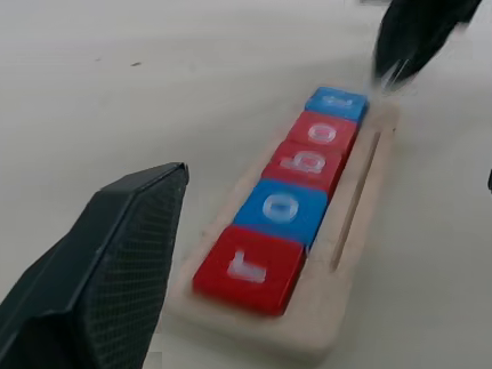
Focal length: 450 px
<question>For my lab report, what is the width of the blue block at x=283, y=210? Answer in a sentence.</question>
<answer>The span of the blue block at x=283, y=210 from edge to edge is 3.1 cm.</answer>
